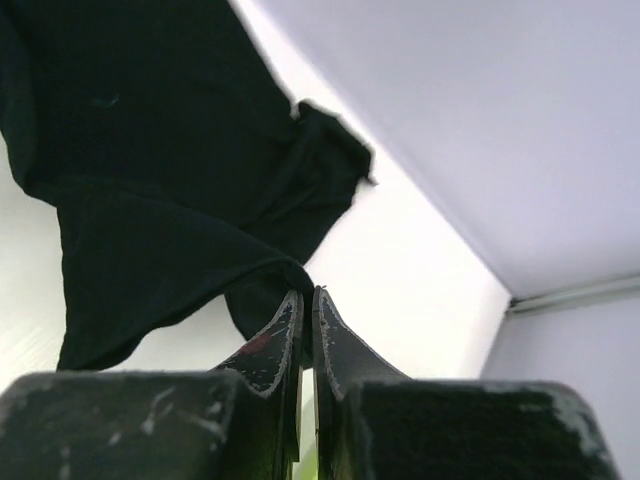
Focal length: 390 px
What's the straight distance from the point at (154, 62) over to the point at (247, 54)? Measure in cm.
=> 14.9 centimetres
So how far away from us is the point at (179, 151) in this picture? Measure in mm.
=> 508 millimetres
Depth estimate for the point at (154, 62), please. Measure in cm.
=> 53.2 centimetres
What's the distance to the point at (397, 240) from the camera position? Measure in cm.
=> 67.0 centimetres
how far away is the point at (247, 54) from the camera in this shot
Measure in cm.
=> 61.6 centimetres
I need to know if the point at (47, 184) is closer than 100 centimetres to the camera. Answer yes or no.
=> yes
